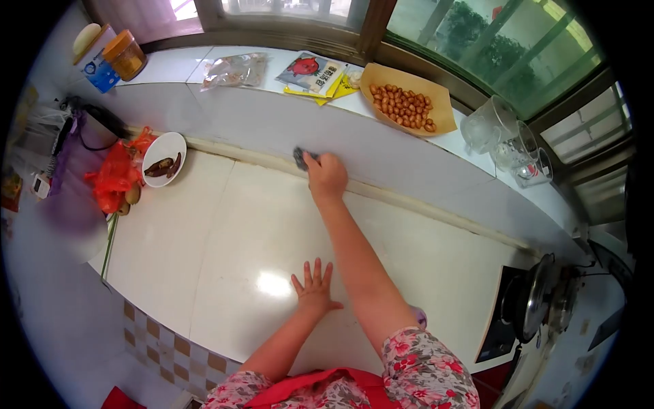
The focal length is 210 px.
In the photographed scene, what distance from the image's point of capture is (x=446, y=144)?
292 mm

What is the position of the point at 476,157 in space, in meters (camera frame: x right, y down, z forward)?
(0.283, -0.090, 0.298)

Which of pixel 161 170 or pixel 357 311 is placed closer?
pixel 357 311

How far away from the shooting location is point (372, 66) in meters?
0.26

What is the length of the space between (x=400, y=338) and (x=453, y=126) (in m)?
0.33

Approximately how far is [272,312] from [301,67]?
555 mm

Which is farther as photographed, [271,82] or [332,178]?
[332,178]

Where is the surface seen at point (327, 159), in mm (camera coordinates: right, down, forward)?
(13, -97, 425)

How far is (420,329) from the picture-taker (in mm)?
245

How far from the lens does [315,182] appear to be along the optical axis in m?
0.44

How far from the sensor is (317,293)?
19.76 inches

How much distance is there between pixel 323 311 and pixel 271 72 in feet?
1.66

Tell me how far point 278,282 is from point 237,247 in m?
0.15

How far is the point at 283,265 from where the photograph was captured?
0.57 metres

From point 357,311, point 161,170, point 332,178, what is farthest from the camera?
point 161,170

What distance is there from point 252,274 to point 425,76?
0.62m

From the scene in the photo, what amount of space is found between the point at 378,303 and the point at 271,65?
429 mm

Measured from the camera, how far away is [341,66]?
27.8cm

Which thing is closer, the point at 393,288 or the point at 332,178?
the point at 393,288

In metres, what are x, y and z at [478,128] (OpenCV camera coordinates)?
(0.267, -0.132, 0.263)

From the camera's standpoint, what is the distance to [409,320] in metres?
0.28

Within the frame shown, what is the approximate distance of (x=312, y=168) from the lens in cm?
43.9

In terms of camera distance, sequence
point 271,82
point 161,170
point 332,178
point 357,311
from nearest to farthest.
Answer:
point 271,82, point 357,311, point 332,178, point 161,170
